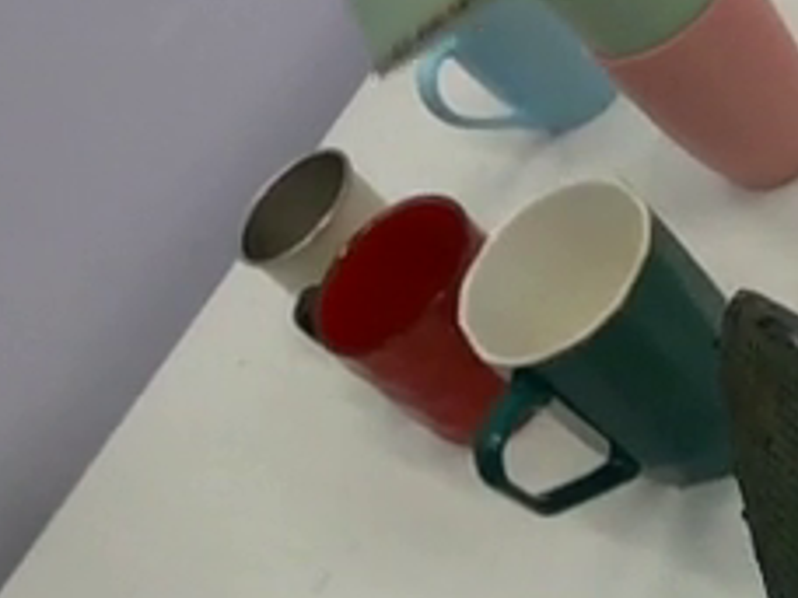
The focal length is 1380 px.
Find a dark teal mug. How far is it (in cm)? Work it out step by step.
Pixel: (631, 288)
Opposite edges: (577, 183), (611, 489)
Apparent span = √((611 − 577)² + (489 − 183)²) = 308 px
Actual span ≈ 11.5 cm
Distance from the camera = focal length × actual span ÷ apparent span = 1380 × 11.5 ÷ 308 = 51.5 cm
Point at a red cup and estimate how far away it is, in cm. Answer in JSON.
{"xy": [397, 281], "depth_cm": 65.2}
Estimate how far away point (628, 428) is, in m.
0.499
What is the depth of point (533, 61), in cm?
71.1
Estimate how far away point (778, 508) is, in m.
0.126
